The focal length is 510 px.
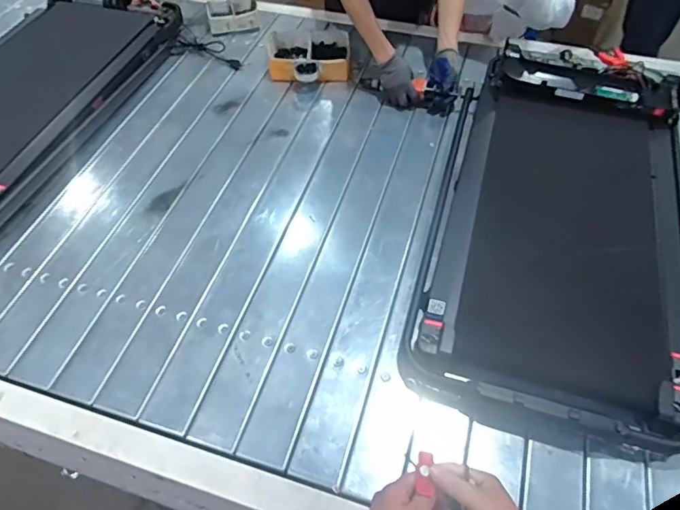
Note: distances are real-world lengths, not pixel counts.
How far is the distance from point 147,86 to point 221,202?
22.63 inches

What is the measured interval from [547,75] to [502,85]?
0.402 feet

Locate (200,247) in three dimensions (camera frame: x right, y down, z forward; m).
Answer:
(-0.346, -0.020, 1.246)

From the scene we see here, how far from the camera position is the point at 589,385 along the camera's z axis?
101.0 cm

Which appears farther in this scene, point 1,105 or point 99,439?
point 1,105

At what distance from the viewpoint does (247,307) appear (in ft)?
3.714

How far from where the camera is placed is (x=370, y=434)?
0.960 meters

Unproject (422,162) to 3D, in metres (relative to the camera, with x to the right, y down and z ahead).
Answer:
(0.229, -0.257, 1.412)

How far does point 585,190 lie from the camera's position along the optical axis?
122.7cm

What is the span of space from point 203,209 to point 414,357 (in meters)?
0.675

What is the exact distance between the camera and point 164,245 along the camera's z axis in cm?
125.0

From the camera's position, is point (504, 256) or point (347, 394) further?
point (504, 256)

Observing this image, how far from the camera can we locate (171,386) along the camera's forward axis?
1009 mm

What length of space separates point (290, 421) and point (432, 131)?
0.959m

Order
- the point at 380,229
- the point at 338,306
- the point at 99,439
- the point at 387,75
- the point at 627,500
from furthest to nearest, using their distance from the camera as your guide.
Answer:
1. the point at 387,75
2. the point at 380,229
3. the point at 338,306
4. the point at 99,439
5. the point at 627,500

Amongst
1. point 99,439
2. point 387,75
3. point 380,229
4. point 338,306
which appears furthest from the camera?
point 387,75

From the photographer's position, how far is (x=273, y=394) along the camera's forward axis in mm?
1002

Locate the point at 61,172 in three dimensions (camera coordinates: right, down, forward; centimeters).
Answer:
(-76.6, -22.7, 138.1)

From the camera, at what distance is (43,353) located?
106.8 centimetres

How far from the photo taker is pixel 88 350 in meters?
1.060

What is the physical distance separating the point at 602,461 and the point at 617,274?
389 mm

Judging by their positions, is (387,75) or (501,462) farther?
(387,75)

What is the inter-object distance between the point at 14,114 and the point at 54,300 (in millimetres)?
781
